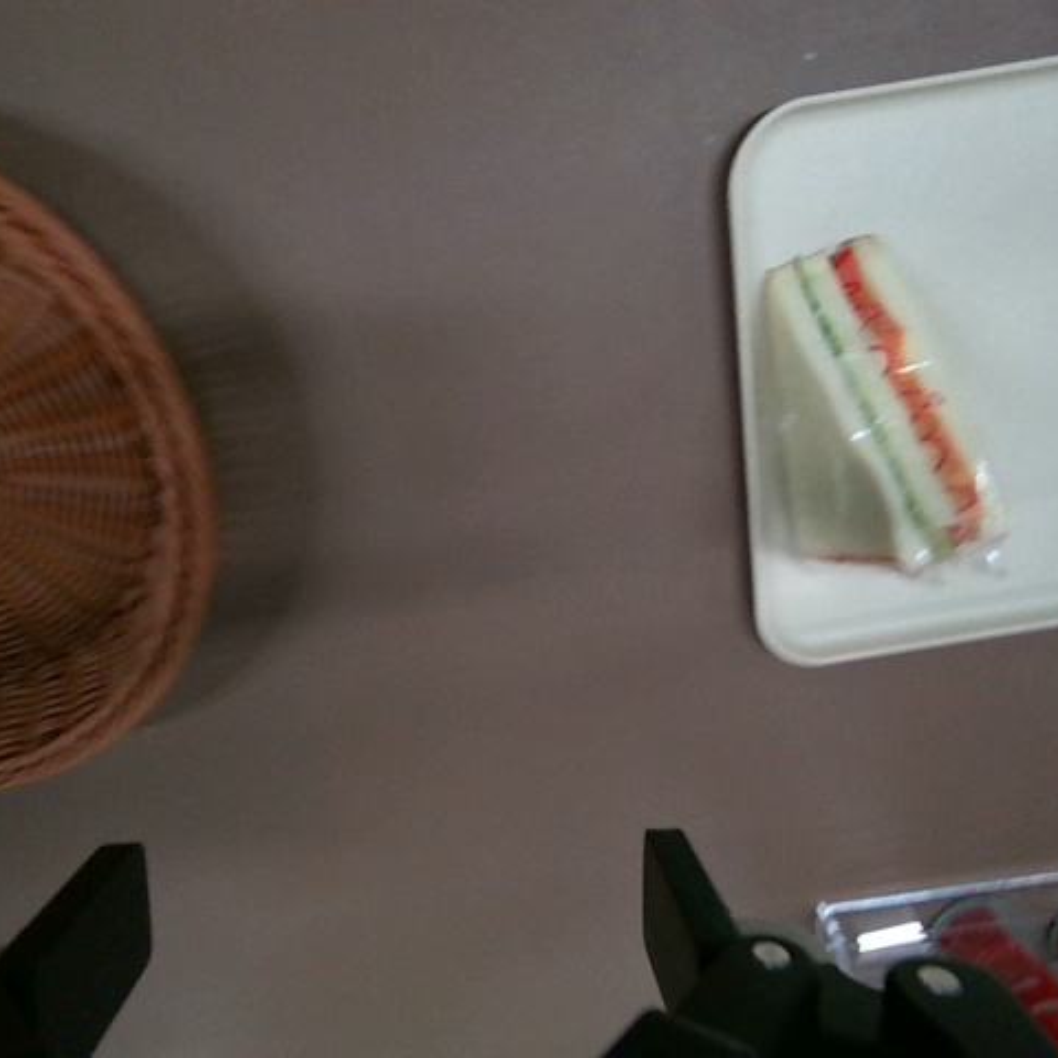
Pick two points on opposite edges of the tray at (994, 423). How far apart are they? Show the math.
Real size ≈ 27.0 cm
Edges: (971, 72), (1009, 633)
Size in pixels = √((1009 - 971)² + (633 - 72)²) = 562 px
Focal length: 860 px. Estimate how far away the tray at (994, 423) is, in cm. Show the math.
Depth = focal length · real size / size in pixels = 860 · 27.0 / 562 = 41.3 cm
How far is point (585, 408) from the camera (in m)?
0.400
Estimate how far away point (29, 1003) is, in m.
0.107
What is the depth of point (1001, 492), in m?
0.422
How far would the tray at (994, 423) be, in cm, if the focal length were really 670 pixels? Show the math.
Depth = focal length · real size / size in pixels = 670 · 27.0 / 562 = 32.2 cm
